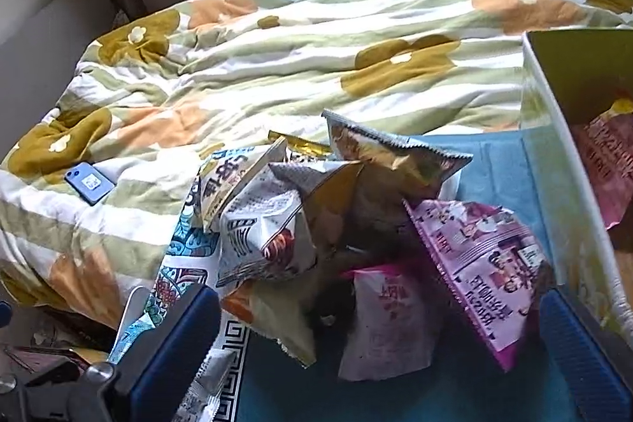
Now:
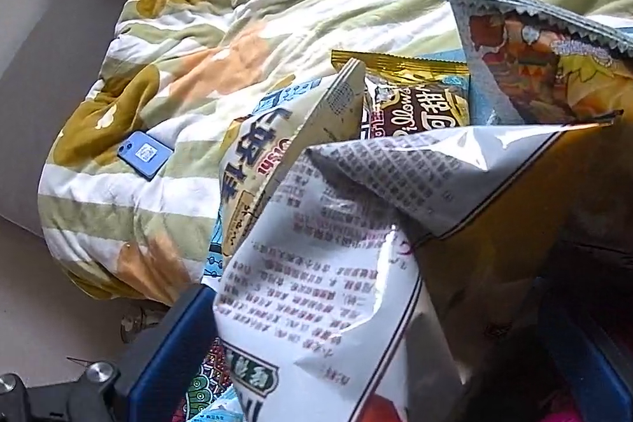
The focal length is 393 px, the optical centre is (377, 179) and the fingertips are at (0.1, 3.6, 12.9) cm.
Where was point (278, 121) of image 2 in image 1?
[240, 161]
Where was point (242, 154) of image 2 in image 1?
[219, 174]
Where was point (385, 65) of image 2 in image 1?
[296, 143]
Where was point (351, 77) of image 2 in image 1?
[280, 146]
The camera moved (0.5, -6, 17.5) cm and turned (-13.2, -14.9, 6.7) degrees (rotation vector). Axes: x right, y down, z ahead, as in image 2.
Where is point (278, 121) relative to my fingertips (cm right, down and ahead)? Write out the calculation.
Match in image 1: (240, 161)
Lens distortion: too large to triangulate
Depth by eye ≈ 17.2 cm
Right of the camera ≈ -4.5 cm
Down from the camera ≈ -2.6 cm
From the fingertips = (right, down, depth) - fingertips = (-4.5, -2.6, 17.2) - (0.1, 3.6, 12.9) = (-4.6, -6.2, 4.3) cm
Would closing now pinch that exact spot? no
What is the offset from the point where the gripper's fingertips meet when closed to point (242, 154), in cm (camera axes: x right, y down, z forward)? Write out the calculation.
Match in image 1: (219, 174)
Lens distortion: too large to triangulate
Depth by eye ≈ 17.6 cm
Right of the camera ≈ -6.3 cm
Down from the camera ≈ -1.2 cm
From the fingertips = (right, down, depth) - fingertips = (-6.3, -1.2, 17.6) - (0.1, 3.6, 12.9) = (-6.4, -4.8, 4.7) cm
Would closing now pinch that exact spot? no
